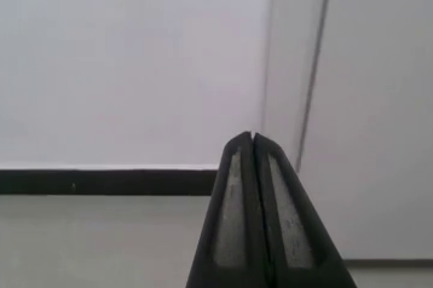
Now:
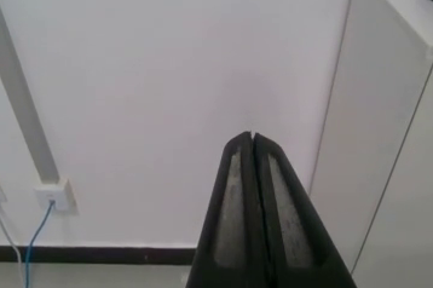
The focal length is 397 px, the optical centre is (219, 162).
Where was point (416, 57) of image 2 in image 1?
out of view
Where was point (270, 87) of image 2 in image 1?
out of view
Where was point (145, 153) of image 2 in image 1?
[45, 19]
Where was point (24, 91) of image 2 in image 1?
out of view
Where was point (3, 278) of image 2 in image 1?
out of view
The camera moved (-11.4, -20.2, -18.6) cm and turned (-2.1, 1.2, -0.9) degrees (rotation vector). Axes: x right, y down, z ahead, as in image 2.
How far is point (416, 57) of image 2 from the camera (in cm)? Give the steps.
In image 1: out of view, so can't triangulate
Depth by eye ≈ 36.0 cm
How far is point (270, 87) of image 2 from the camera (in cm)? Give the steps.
In image 1: out of view, so can't triangulate
Depth by eye ≈ 63.6 cm
